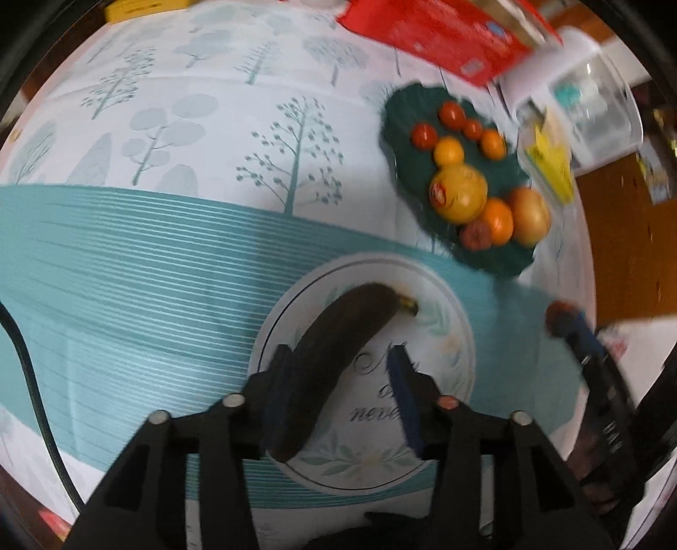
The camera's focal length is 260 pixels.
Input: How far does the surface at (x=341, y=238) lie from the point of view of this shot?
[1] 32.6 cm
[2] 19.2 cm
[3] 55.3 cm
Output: [2] 19.2 cm
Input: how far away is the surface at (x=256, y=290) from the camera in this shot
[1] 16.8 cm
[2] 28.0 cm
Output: [1] 16.8 cm
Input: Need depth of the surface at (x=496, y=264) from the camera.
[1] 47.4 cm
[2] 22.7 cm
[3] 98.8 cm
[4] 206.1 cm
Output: [2] 22.7 cm
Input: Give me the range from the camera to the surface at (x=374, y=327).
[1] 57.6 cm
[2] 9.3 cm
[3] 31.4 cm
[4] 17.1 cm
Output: [4] 17.1 cm
